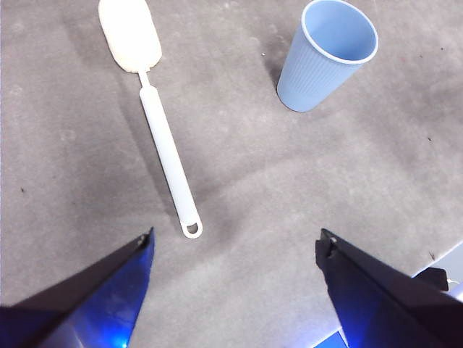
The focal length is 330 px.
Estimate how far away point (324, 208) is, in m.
0.370
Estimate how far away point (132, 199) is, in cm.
32.4
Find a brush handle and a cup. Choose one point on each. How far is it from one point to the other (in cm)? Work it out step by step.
Brush handle: at (189, 217), depth: about 31.9 cm
Cup: at (335, 40), depth: about 36.2 cm
Gap in the image plane: about 24.4 cm
Depth gap = 36.2 - 31.9 = 4.3 cm
Straight-line distance = sqrt(gap in the image plane^2 + depth gap^2) = sqrt(24.4^2 + 4.3^2) = 24.8 cm
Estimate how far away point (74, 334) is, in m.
0.052
